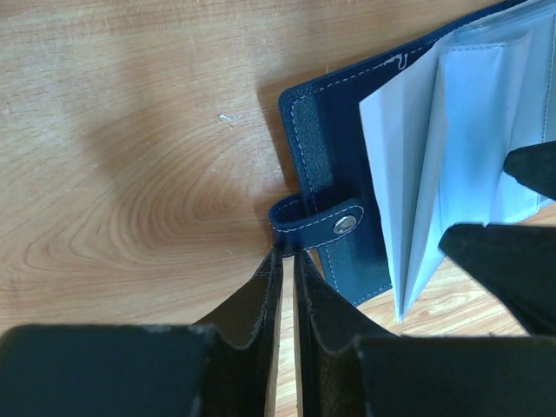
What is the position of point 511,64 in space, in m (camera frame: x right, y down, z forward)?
(0.091, -0.056, 0.142)

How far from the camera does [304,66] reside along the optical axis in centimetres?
12.8

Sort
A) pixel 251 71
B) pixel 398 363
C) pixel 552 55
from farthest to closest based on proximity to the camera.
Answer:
pixel 552 55 > pixel 251 71 > pixel 398 363

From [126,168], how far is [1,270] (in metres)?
0.05

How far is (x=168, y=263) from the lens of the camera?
5.52 inches

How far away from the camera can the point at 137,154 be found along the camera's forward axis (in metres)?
0.12

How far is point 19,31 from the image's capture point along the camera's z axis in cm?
10.0

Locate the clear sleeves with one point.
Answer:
(472, 130)

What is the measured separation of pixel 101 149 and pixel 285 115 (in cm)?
6.0

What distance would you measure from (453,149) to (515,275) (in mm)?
57

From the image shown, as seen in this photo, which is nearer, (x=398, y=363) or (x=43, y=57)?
(x=398, y=363)

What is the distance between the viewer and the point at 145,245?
135 mm

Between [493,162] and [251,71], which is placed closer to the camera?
[251,71]

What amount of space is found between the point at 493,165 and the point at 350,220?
7.0cm

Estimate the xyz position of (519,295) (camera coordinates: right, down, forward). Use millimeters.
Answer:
(77, 28, 116)

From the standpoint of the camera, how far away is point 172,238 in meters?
0.14

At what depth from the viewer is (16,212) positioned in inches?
4.60

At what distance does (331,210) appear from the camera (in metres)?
0.14
